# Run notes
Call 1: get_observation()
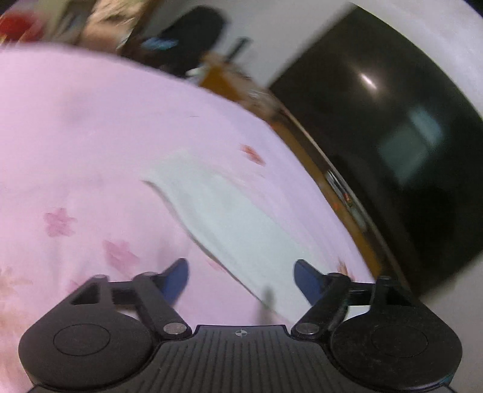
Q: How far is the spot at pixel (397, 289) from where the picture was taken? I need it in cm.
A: Looks like 7.6 centimeters.
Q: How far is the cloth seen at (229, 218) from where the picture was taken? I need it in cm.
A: Roughly 20.9 centimeters from the viewpoint.
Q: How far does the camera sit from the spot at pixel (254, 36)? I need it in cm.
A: Roughly 121.4 centimeters.
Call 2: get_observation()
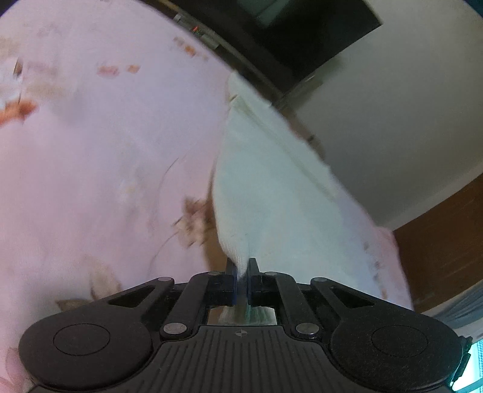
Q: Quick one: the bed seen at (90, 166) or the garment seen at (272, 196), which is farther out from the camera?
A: The garment, it's more distant.
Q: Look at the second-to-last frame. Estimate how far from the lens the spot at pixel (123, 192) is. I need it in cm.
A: Maybe 14.5 centimeters.
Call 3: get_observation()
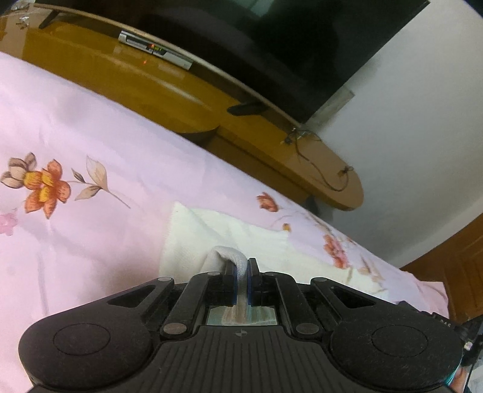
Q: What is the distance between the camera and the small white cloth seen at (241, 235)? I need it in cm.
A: 24.0 centimeters or so.
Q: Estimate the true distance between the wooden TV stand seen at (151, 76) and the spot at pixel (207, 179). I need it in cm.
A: roughly 44.7 centimeters
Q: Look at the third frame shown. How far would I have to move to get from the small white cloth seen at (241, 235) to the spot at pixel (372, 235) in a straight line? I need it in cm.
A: They're about 147.2 centimeters apart.
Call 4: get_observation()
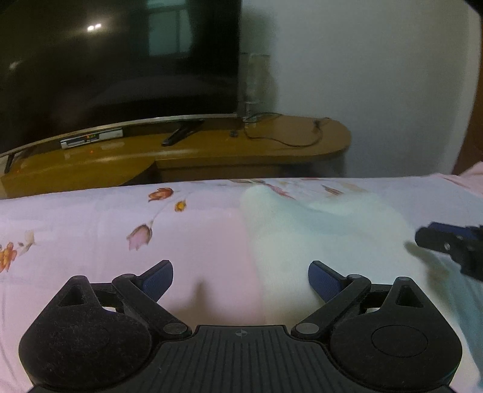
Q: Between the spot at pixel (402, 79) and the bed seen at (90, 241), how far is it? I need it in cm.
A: It comes to 138.4 centimeters.
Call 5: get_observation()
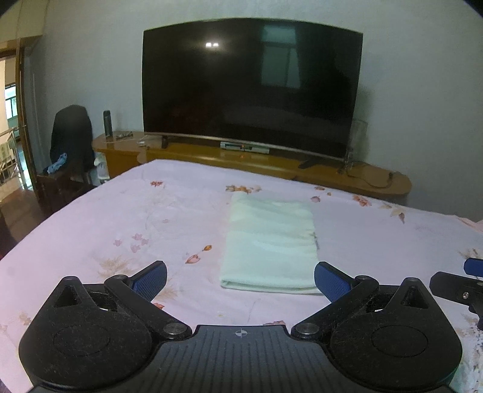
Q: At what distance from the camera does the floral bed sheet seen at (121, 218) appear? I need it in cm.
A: 48.3 centimeters, roughly.
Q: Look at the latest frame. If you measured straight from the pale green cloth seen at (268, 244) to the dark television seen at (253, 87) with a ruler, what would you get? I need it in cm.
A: The distance is about 89.2 centimeters.
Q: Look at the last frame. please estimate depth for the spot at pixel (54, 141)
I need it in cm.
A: The depth is 161.4 centimeters.
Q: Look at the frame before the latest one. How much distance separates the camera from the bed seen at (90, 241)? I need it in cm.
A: About 22.9 centimeters from the camera.
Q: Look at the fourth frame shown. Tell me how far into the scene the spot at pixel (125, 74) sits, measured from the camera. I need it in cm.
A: Estimated at 54.7 centimeters.
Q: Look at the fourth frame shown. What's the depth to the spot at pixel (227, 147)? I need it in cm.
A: Looks like 64.1 centimeters.
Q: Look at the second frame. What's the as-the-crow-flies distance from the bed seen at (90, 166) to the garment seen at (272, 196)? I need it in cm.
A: Roughly 22.1 centimeters in a straight line.
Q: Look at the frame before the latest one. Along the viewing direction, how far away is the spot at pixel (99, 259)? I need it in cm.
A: About 21.0 centimeters from the camera.
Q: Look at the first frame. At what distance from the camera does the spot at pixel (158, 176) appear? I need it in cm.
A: It's about 17.8 centimeters away.
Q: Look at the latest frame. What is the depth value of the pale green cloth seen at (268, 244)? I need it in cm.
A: The camera is 41.7 centimeters from the pale green cloth seen at (268, 244).
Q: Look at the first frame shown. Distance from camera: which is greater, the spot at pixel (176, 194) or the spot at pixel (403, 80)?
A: That's the spot at pixel (403, 80).
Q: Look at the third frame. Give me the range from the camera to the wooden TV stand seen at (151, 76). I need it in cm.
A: About 49.8 centimeters from the camera.
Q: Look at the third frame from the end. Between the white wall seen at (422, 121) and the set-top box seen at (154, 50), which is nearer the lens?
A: The set-top box, by the look of it.
